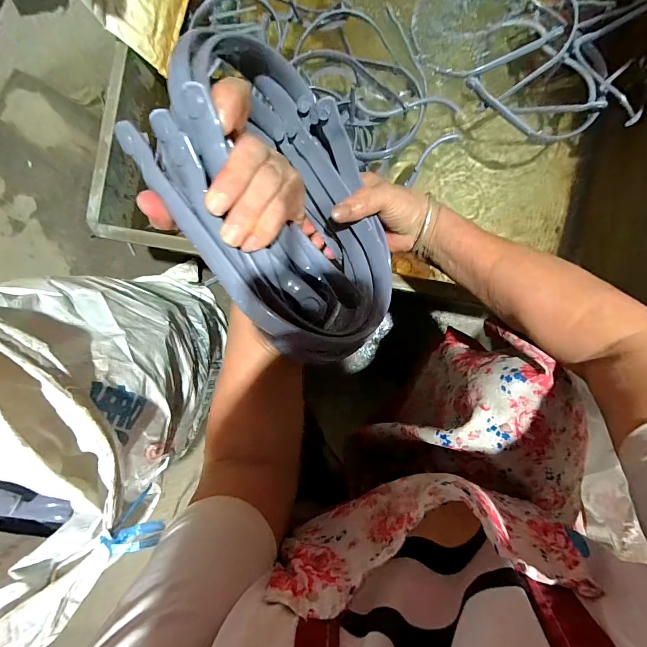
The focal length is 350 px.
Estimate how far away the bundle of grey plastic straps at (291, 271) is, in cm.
28.5
